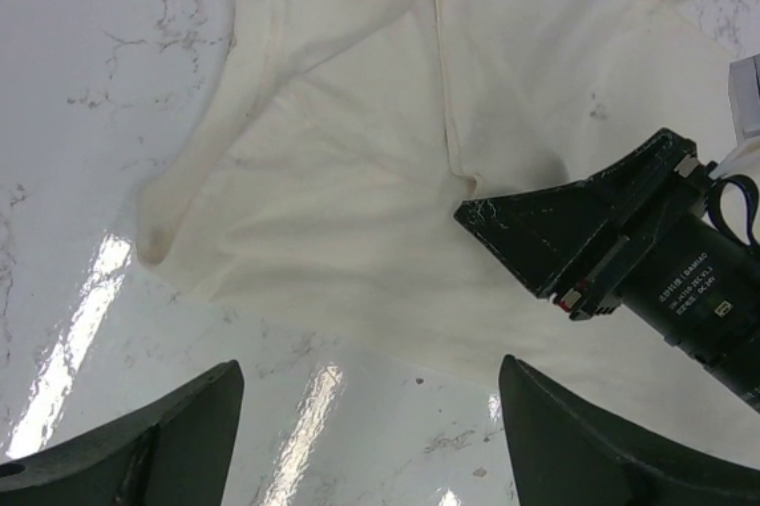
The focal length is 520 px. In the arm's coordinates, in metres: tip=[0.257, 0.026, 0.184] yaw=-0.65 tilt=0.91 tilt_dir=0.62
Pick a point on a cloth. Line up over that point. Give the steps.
Cloth: pixel (374, 106)
Where the gripper would land: (267, 328)
Gap right in the image ≈ 0.065 m
Gap up in the image ≈ 0.136 m
Image right, in the arm's axes = (cos(yaw), sin(yaw)) = (cos(-0.65), sin(-0.65)) = (0.796, -0.605)
Image up, in the arm's axes = (-sin(yaw), cos(yaw)) = (0.605, 0.796)
Move = gap right × image right + gap up × image up = 0.065 × (0.796, -0.605) + 0.136 × (0.605, 0.796) = (0.134, 0.069) m
New position = tip + move = (0.257, 0.026) + (0.134, 0.069) = (0.391, 0.095) m
Distance to move = √(0.134² + 0.069²) = 0.151 m
Already lined up (within 0.02 m)? 0.151 ≥ 0.02, so no
